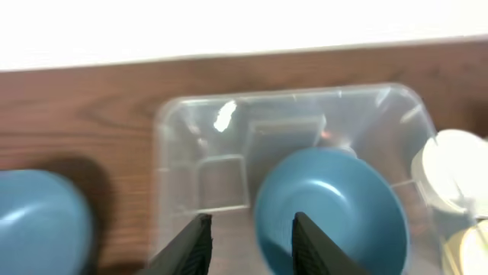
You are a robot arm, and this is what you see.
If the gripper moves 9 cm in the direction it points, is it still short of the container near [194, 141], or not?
Yes.
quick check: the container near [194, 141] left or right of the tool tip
left
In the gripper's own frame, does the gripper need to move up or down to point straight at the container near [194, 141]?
Down.
